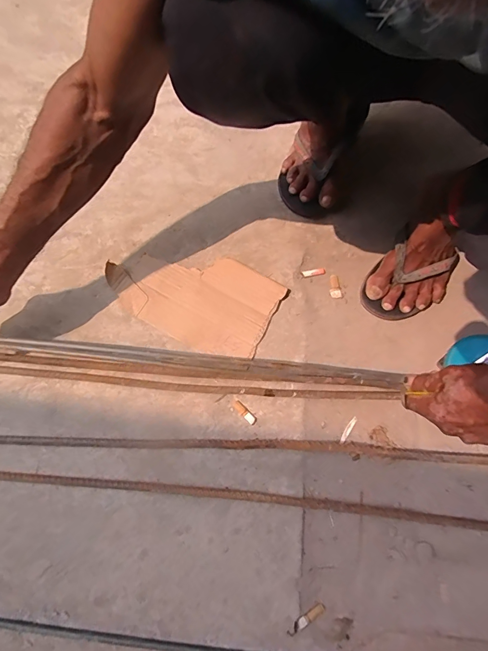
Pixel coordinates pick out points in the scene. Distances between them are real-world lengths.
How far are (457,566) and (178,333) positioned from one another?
50.5 centimetres

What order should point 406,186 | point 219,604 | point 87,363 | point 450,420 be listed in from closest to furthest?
point 450,420 → point 219,604 → point 87,363 → point 406,186

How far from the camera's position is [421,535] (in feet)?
1.725

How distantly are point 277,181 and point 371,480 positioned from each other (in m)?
0.506

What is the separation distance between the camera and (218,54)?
239 mm

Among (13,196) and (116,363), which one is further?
(116,363)

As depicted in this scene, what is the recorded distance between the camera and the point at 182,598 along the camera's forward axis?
0.488 meters

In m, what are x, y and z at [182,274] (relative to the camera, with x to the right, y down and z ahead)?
(-0.099, -0.081, 0.602)

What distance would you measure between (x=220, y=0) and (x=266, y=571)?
592 millimetres

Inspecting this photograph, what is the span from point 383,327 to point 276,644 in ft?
1.508

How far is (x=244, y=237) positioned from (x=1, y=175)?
453mm

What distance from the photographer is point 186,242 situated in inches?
25.92

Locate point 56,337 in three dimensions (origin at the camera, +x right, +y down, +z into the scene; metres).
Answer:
(-0.290, 0.019, 0.579)

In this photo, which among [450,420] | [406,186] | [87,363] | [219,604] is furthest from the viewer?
[406,186]

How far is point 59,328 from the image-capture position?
58.4cm

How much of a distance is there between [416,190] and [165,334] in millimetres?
486

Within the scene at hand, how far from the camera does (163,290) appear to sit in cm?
59.7

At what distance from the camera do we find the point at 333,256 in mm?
627

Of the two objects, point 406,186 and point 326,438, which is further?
point 406,186

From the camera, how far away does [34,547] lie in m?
0.505

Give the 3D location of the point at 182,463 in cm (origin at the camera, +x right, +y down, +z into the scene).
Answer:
(-8.8, 19.7, 53.5)

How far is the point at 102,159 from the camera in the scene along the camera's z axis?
0.414m
